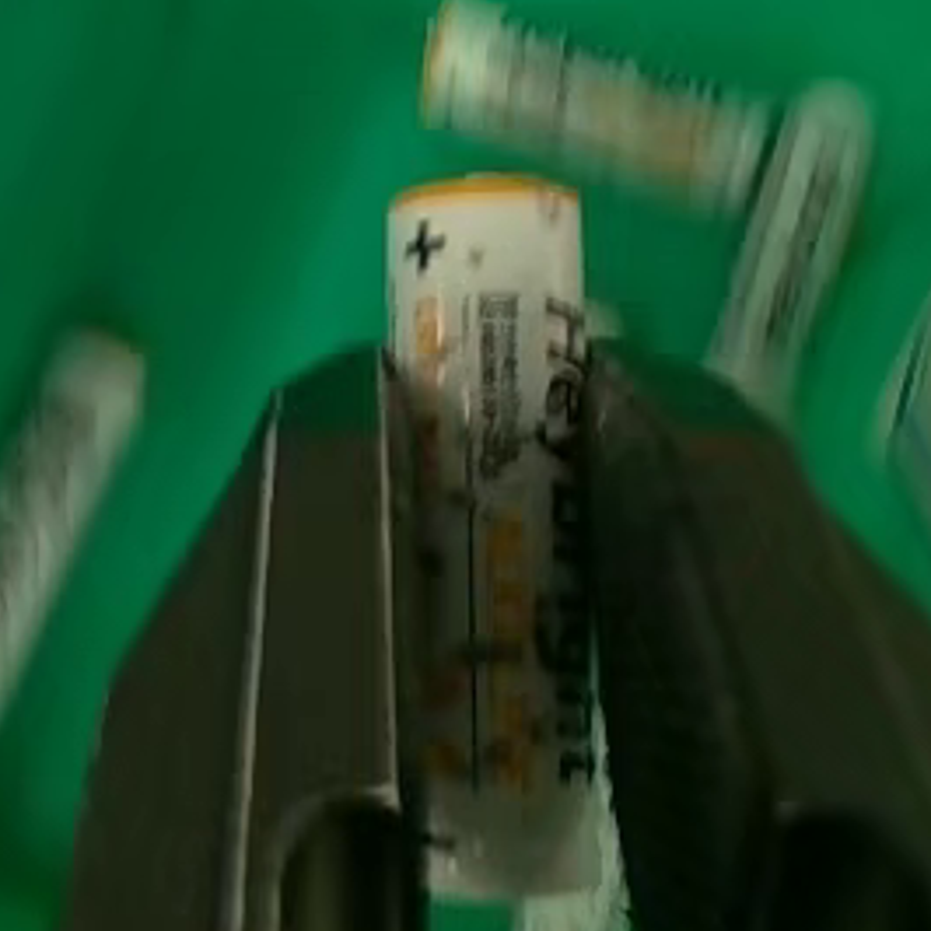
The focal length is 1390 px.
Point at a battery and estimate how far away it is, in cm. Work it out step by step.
Location: (488, 246)
Edge pixels: (479, 176), (520, 896)
Size in pixels = √((520 − 479)² + (896 − 176)²) = 721 px
Actual size ≈ 4.6 cm
Depth = focal length × actual size ÷ size in pixels = 1390 × 4.6 ÷ 721 = 8.9 cm
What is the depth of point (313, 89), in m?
0.21
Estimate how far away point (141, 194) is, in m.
0.21
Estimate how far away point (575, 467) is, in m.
0.09
